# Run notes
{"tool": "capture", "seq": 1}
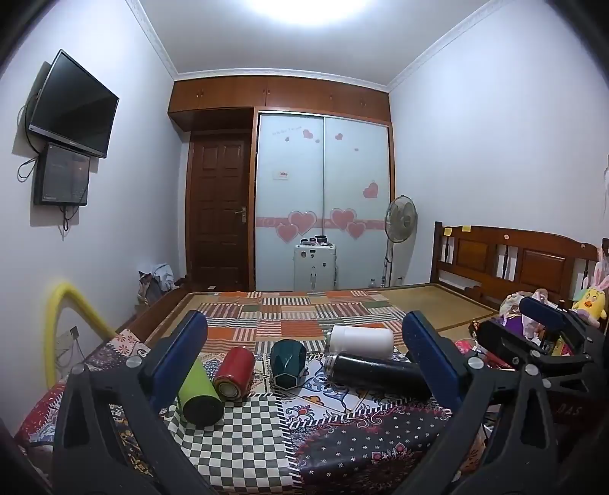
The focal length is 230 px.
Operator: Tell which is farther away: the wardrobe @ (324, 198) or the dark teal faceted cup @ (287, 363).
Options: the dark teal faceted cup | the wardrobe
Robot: the wardrobe
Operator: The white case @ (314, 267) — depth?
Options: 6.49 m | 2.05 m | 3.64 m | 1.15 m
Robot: 2.05 m
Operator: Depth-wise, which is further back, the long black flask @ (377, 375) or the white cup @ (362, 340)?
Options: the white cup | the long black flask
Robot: the white cup
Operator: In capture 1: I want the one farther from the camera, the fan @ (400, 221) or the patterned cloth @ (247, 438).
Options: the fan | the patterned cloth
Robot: the fan
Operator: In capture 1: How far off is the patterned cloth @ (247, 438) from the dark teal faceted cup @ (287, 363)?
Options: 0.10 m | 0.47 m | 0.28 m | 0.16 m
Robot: 0.16 m
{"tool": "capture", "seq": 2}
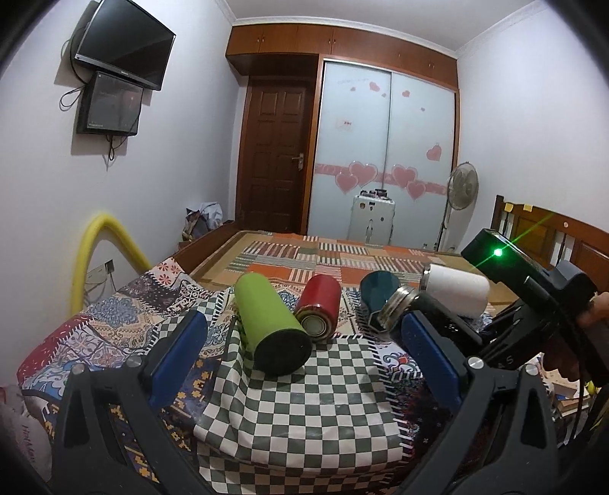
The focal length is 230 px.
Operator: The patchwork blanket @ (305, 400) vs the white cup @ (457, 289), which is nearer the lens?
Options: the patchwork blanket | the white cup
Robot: the patchwork blanket
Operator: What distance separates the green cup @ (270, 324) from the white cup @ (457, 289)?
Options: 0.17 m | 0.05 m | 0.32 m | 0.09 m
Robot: 0.32 m
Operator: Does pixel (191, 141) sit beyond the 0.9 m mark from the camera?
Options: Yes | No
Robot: Yes
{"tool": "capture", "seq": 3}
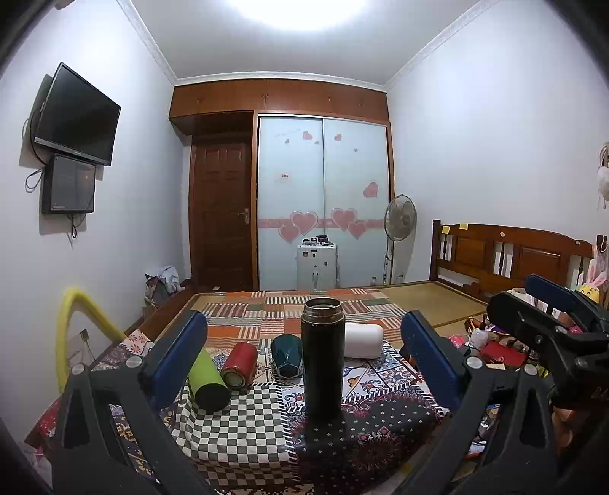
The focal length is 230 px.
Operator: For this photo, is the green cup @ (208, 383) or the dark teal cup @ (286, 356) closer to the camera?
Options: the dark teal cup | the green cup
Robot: the green cup
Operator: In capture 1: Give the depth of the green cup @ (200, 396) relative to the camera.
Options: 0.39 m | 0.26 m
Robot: 0.26 m
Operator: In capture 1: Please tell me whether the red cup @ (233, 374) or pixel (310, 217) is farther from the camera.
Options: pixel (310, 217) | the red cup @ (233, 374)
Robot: pixel (310, 217)
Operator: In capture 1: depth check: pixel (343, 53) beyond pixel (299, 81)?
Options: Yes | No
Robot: No
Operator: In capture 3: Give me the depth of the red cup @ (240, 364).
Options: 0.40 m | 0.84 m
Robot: 0.40 m
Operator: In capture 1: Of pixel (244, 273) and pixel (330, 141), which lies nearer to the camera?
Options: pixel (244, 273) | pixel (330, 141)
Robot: pixel (330, 141)
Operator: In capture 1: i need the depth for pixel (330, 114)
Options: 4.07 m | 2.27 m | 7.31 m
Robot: 2.27 m
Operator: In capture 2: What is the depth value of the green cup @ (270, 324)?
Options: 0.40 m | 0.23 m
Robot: 0.23 m
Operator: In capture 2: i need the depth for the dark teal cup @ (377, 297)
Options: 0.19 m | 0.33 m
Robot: 0.33 m
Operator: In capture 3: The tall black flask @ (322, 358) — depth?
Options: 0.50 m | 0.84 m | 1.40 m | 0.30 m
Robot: 0.30 m
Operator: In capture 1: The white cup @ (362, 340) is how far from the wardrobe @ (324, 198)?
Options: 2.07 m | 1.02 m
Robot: 2.07 m
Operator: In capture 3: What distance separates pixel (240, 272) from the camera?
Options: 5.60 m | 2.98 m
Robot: 2.98 m
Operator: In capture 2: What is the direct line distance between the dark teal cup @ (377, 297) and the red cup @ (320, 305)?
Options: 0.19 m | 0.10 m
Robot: 0.10 m
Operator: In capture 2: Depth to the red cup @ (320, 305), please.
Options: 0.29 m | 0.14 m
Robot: 0.29 m
